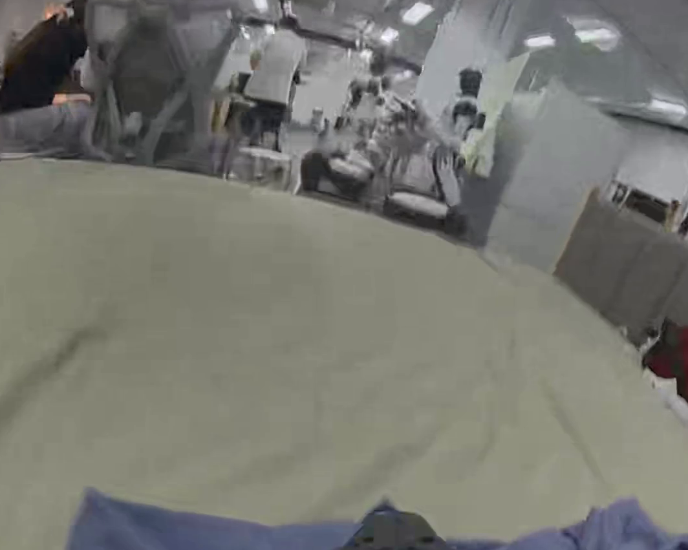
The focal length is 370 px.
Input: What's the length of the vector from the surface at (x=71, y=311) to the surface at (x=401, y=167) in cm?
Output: 382.2cm
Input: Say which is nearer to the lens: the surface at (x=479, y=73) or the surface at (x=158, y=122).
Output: The surface at (x=158, y=122)
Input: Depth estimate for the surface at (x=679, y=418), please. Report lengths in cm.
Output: 49.1cm
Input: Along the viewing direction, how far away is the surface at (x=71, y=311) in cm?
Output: 32.4cm
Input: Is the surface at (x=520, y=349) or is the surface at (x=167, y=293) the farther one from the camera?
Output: The surface at (x=520, y=349)
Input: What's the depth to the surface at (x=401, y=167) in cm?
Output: 385.3cm
